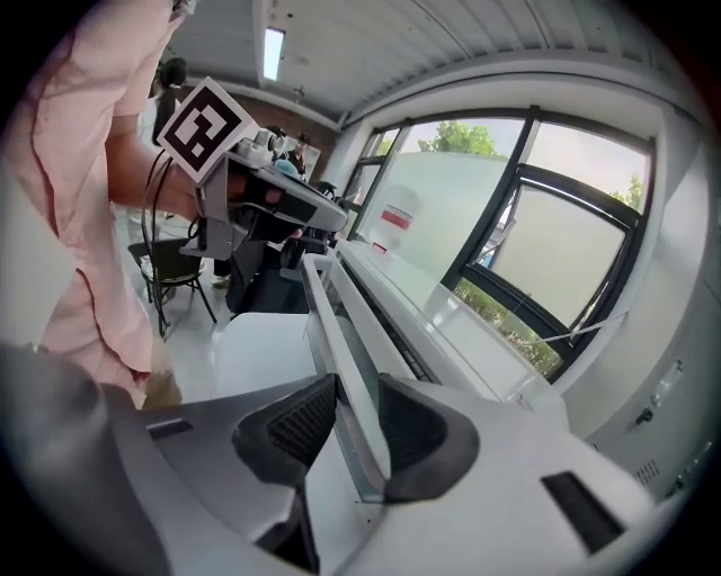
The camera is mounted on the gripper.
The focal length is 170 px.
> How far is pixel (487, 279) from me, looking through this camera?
About 954mm
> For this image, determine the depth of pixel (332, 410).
About 96mm
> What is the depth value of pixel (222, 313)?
About 1069mm
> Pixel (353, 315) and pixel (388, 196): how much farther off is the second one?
About 879mm
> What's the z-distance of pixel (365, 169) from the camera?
About 2496mm
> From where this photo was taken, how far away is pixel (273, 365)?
About 326mm
